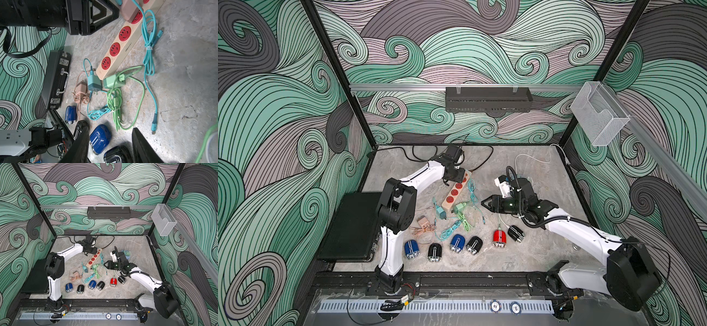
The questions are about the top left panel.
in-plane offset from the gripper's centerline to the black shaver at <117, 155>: 18 mm to the right; 146 mm down
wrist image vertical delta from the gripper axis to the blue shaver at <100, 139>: 157 mm down
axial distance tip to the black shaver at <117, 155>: 52 mm
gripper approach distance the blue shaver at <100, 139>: 94 mm
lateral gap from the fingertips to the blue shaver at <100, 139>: 24 mm to the left
